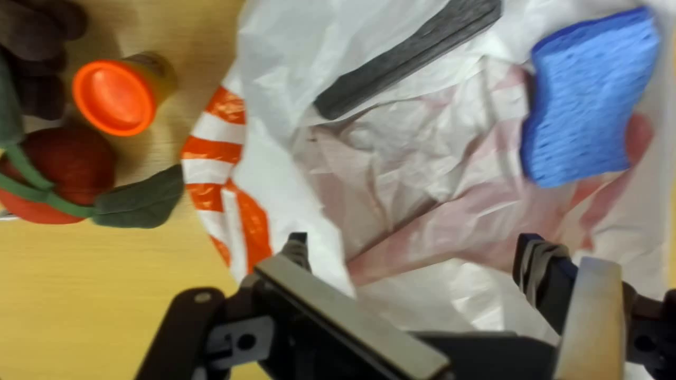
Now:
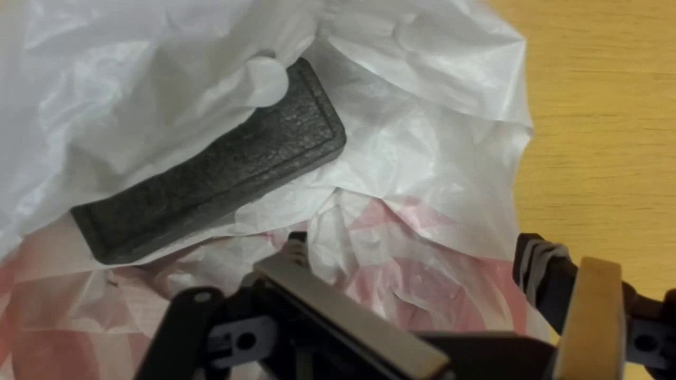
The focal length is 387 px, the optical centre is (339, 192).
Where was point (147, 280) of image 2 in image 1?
[336, 136]
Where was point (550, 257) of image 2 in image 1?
on the gripper
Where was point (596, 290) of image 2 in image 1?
on the gripper
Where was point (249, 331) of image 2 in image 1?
on the gripper
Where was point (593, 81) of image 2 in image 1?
out of view
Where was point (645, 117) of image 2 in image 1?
out of view
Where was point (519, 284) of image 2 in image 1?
on the gripper
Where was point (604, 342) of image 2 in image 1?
on the gripper
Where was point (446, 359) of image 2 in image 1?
on the gripper
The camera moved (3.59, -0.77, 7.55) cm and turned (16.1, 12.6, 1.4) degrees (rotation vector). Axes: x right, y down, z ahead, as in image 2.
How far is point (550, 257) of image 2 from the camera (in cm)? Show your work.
Match in image 1: it moves with the camera, so can't triangulate
Estimated depth ≈ 13.9 cm
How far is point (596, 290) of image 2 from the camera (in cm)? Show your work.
Match in image 1: it moves with the camera, so can't triangulate
Estimated depth ≈ 10.5 cm
